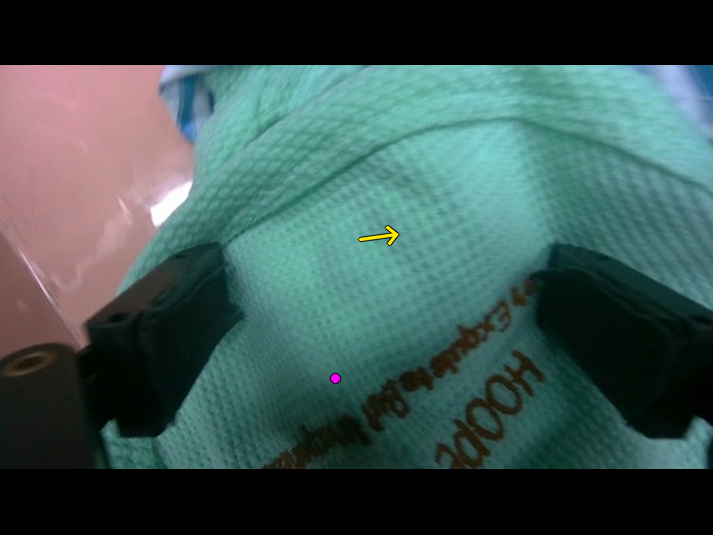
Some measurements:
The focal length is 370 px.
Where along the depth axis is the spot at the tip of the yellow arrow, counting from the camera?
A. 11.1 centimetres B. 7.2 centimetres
B
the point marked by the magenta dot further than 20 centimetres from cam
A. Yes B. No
B
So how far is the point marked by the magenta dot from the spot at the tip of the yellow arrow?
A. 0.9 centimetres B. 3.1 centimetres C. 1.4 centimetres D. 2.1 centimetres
B
